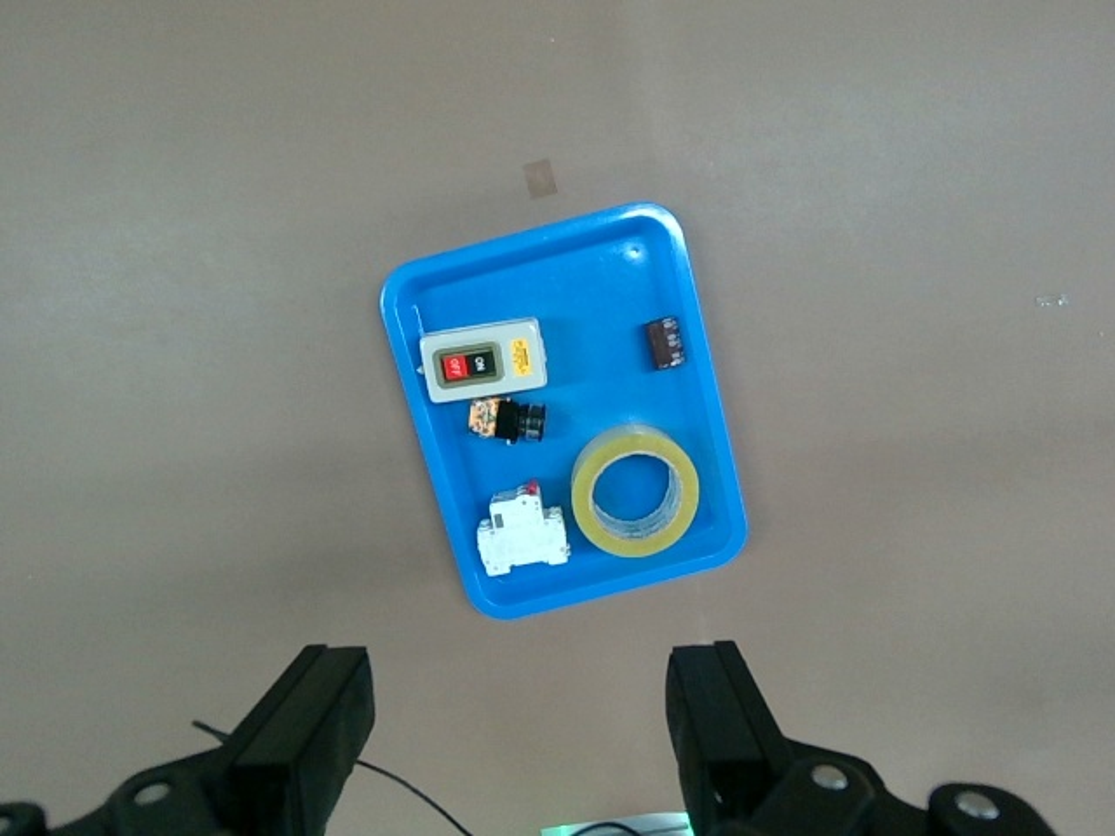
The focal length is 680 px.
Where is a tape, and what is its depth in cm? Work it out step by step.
Pixel: (624, 539)
Opposite edges: (635, 424), (635, 556)
Size in pixels = 556 - 424 = 132 px
Real size ≈ 11.7 cm
Distance from the camera = focal length * real size / size in pixels = 680 * 11.7 / 132 = 60.3 cm
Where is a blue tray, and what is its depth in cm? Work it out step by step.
Pixel: (598, 274)
Opposite edges: (521, 232), (616, 591)
Size in pixels = sqrt((616 - 521)^2 + (591 - 232)^2) = 371 px
Real size ≈ 33.0 cm
Distance from the camera = focal length * real size / size in pixels = 680 * 33.0 / 371 = 60.5 cm
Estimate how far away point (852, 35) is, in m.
0.567
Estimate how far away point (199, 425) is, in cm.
61.5
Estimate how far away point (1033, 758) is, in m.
0.700
